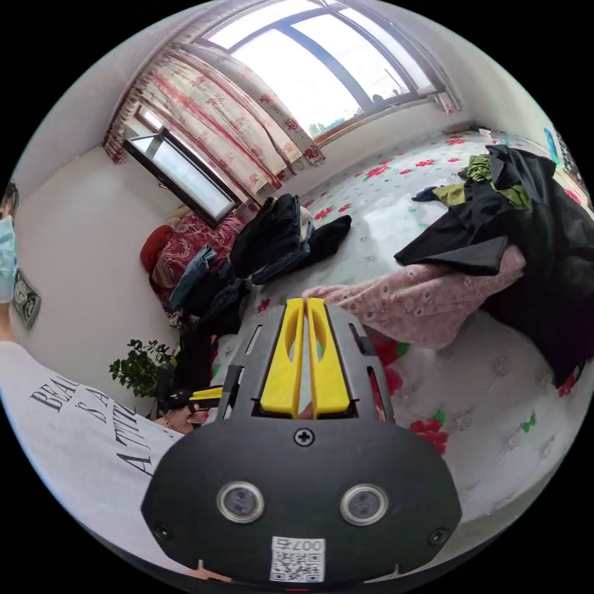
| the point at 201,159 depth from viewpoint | 4 feet |
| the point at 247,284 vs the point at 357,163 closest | The point at 247,284 |
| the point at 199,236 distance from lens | 4 feet |
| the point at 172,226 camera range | 4 feet |
